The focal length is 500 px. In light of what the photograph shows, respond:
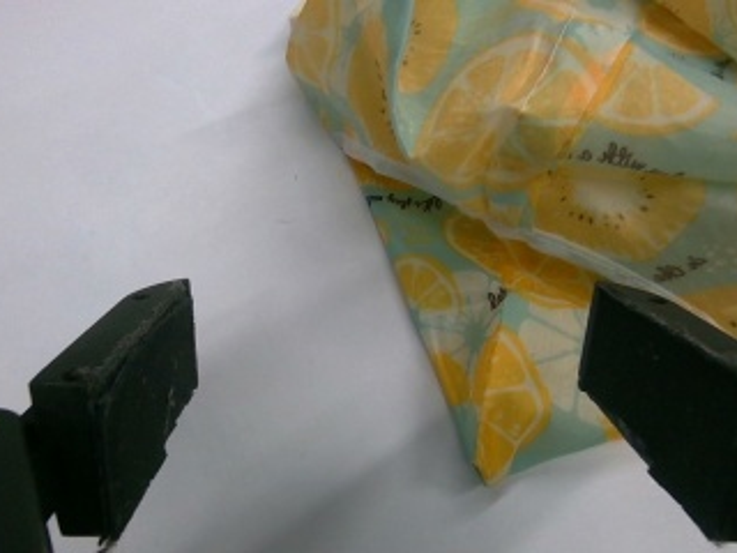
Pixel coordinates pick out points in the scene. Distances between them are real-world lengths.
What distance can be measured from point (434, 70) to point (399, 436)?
10.9cm

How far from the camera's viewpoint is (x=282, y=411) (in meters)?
0.154

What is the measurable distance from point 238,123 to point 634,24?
0.216m

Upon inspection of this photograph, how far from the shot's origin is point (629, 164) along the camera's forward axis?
123mm

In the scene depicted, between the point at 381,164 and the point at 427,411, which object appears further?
the point at 381,164

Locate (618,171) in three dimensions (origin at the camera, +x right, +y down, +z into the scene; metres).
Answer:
(0.063, -0.026, 0.128)

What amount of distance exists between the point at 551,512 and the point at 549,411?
3.1 cm

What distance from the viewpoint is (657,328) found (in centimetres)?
8.0

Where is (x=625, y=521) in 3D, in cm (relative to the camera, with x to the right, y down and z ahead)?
(7.3, 7.0, 14.4)

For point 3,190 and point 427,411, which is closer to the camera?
point 427,411

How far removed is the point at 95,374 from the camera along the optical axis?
64 mm

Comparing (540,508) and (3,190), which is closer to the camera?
(540,508)

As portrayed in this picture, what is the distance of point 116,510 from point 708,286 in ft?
0.490

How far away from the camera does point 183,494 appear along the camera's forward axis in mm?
139

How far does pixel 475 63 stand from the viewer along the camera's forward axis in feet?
0.442

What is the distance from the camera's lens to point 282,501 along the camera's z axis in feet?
0.461

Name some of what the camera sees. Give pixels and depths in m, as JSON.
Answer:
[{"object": "cloth", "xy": [595, 173], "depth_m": 0.131}]

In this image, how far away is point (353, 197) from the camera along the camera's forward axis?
0.656 ft
